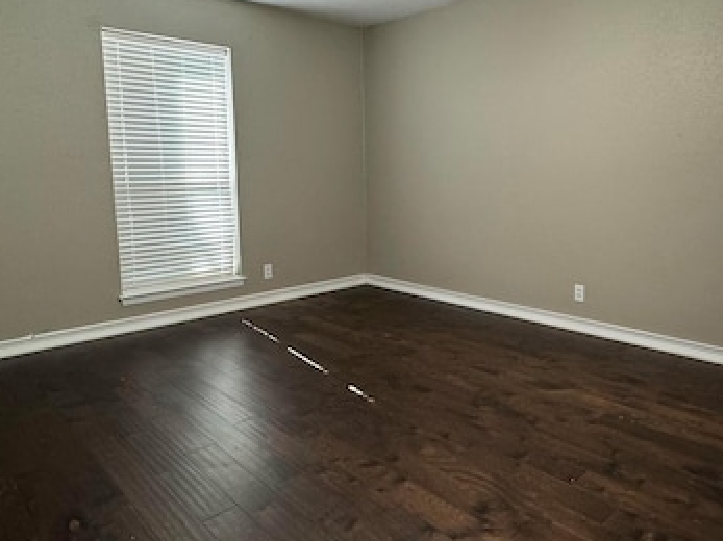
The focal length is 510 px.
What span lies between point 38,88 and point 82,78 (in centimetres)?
26

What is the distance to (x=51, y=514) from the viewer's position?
1.99m

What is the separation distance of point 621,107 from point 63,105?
3669 mm

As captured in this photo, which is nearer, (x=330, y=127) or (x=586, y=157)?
(x=586, y=157)

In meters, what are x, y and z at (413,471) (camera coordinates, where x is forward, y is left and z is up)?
(2.09, -0.23, -0.79)

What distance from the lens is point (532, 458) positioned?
212cm

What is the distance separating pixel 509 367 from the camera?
307cm

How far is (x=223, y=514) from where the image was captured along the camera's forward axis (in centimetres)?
193

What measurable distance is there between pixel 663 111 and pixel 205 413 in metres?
3.17

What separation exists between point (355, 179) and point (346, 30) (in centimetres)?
143

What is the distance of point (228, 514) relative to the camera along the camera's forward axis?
1.93m

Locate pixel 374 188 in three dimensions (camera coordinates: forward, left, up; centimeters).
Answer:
(516, -17, 85)

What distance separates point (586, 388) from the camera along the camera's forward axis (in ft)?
8.99

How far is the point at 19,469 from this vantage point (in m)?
2.29

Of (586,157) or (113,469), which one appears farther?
(586,157)

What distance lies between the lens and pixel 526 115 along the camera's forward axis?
147 inches

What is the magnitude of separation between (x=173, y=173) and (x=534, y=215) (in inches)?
110

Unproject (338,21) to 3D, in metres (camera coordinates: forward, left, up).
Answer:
(4.72, 0.18, 2.35)

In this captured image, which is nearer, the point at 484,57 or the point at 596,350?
the point at 596,350

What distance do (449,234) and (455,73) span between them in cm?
137

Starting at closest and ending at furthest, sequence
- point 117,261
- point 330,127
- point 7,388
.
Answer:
point 7,388 < point 117,261 < point 330,127

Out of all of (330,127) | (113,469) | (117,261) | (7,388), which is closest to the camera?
(113,469)

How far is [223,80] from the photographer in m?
4.26
